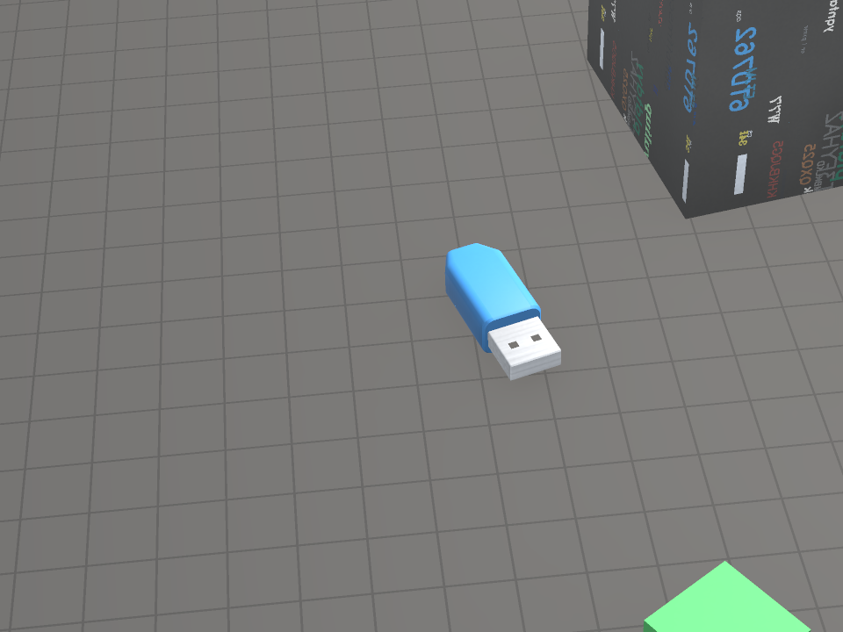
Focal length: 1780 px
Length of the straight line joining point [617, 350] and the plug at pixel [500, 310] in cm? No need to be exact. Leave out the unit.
3
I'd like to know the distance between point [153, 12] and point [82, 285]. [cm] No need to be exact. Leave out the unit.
11
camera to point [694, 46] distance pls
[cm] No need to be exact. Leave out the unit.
39
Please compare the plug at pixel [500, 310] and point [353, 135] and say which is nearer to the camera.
plug at pixel [500, 310]
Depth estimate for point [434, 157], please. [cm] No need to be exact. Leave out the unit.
44
